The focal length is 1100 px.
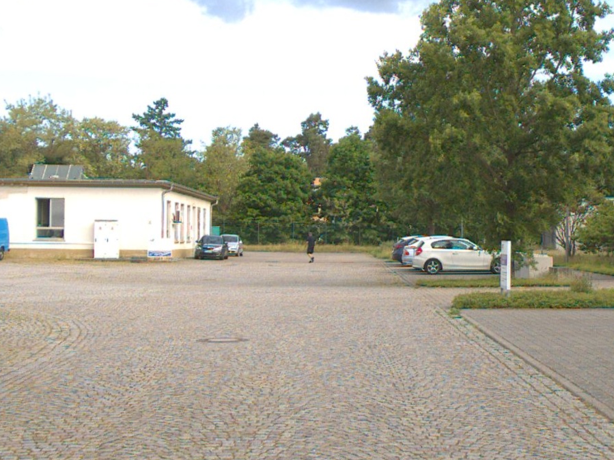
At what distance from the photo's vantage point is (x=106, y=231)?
6173cm

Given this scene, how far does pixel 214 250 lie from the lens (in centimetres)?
6771

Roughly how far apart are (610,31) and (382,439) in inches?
1089

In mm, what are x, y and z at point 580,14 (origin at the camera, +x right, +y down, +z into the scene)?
(8650, -6491, 34445)

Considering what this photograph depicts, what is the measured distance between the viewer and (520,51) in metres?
32.0

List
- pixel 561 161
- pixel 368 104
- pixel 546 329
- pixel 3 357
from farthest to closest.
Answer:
pixel 368 104 > pixel 561 161 > pixel 546 329 > pixel 3 357

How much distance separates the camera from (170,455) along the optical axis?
786cm

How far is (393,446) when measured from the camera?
805cm

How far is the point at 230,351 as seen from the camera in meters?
14.9

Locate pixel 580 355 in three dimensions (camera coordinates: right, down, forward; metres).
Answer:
(3.50, 1.54, 13.93)

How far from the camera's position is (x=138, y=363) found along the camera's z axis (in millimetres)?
13715

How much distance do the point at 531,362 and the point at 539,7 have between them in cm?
2092

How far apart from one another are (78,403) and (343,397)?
248 cm

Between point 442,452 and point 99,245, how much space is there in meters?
55.3

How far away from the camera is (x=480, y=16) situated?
3491 centimetres

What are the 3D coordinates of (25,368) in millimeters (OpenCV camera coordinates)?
(-3348, 1577, 13379)

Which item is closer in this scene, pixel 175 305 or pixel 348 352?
pixel 348 352

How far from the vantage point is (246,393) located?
1082 centimetres

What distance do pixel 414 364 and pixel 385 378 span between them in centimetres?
148

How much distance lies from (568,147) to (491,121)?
234 cm

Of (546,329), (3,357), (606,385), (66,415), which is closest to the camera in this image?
(66,415)

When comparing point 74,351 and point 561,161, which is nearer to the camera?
point 74,351

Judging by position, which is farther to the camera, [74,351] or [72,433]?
[74,351]
